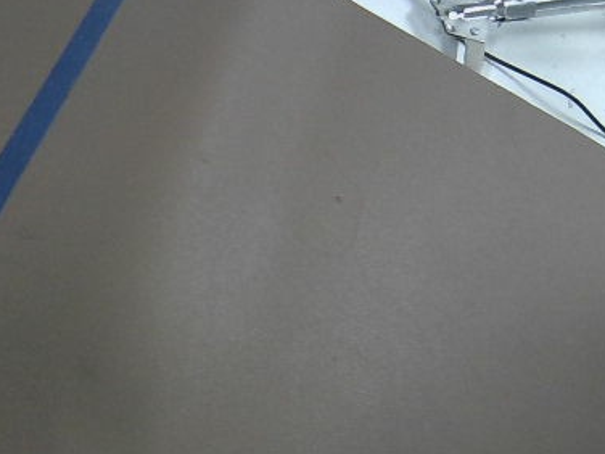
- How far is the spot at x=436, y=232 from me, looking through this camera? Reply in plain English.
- Estimated at 333 millimeters.
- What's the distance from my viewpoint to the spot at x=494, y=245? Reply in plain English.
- About 346 millimeters from the camera.
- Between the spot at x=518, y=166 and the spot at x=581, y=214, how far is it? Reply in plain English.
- They're about 40 millimeters apart.
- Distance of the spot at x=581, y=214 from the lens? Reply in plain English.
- Close to 384 millimeters.
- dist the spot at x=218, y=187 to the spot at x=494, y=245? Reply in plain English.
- Estimated: 133 millimeters.
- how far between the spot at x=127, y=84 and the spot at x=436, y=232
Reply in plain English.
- Around 146 millimeters.
